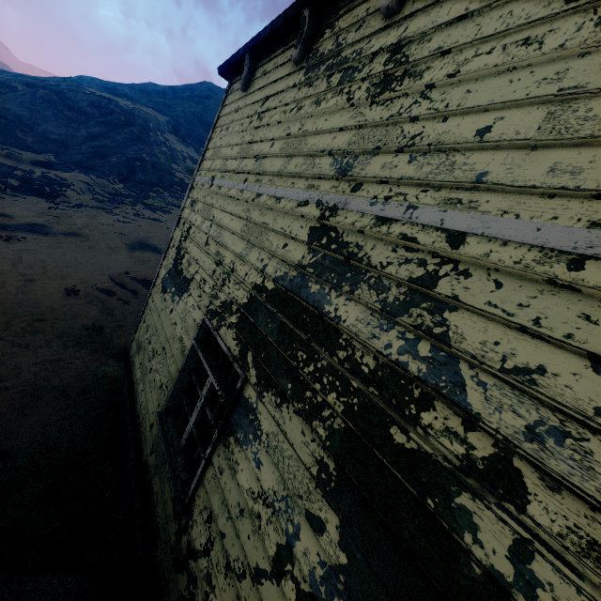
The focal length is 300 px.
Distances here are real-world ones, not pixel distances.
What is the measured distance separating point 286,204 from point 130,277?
1100 centimetres

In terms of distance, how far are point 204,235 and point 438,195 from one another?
150 inches

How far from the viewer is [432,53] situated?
1.97 metres

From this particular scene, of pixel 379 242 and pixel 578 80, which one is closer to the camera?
pixel 578 80

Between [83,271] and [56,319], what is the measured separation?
9.36 feet

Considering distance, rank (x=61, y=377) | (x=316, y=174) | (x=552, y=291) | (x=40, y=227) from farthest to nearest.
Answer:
(x=40, y=227)
(x=61, y=377)
(x=316, y=174)
(x=552, y=291)

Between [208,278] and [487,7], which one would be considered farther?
[208,278]

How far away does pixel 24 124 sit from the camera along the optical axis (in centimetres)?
2422

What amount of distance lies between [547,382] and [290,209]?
232 centimetres

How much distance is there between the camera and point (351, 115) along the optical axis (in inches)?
98.3

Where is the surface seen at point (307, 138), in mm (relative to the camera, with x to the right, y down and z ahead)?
(70, -1609, 2984)

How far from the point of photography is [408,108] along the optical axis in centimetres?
201

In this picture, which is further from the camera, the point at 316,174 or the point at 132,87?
the point at 132,87

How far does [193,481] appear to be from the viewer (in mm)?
2852

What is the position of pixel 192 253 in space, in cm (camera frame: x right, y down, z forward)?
(-173, -76, 484)

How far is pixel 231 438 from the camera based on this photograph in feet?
8.64

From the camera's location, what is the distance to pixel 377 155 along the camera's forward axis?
2145 mm

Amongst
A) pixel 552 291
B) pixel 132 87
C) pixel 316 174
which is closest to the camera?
pixel 552 291

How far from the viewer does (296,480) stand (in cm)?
193

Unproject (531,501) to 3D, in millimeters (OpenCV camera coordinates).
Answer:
(823, 719, 1073)

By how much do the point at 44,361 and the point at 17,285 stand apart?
3592 millimetres

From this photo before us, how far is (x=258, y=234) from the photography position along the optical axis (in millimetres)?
3248

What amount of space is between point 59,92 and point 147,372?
34.4m
